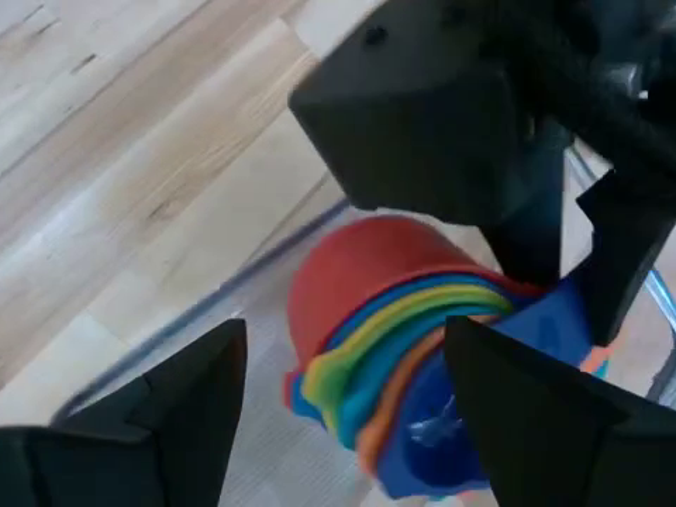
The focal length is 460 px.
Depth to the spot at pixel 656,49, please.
11.4 centimeters.
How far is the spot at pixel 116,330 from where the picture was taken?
Approximately 22.8 centimeters.
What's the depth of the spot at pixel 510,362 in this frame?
About 8.0 centimeters from the camera.
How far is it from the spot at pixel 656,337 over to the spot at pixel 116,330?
About 37.2 centimeters.
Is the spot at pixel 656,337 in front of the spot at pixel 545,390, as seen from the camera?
no
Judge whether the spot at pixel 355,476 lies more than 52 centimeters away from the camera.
no
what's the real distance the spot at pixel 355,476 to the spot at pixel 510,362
Around 21.1 centimeters.
